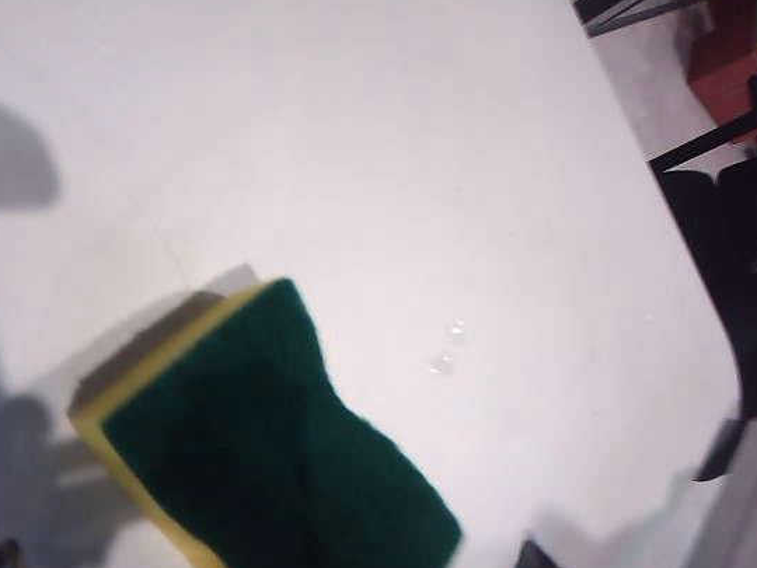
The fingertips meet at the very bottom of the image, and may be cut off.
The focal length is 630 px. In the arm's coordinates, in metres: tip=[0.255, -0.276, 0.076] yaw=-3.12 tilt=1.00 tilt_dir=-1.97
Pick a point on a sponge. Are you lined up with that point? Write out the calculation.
Sponge: pixel (316, 537)
Where the gripper would land if it went straight down: (100, 555)
Gap right in the image ~ 0.049 m
Gap up in the image ~ 0.006 m
Image right, in the arm's axes = (cos(yaw), sin(yaw)) = (cos(-3.12), sin(-3.12)) = (-1.000, -0.022)
Image up, in the arm's axes = (-sin(yaw), cos(yaw)) = (0.022, -1.000)
Move = gap right * image right + gap up * image up = 0.049 * (-1.000, -0.022) + 0.006 * (0.022, -1.000) = (-0.049, -0.007) m
Target = tip + move = (0.255, -0.276) + (-0.049, -0.007) = (0.206, -0.283) m
Length of the move = sqrt((-0.049)**2 + (-0.007)**2) = 0.049 m
Lined up (within 0.02 m)? 0.049 >= 0.02, so no
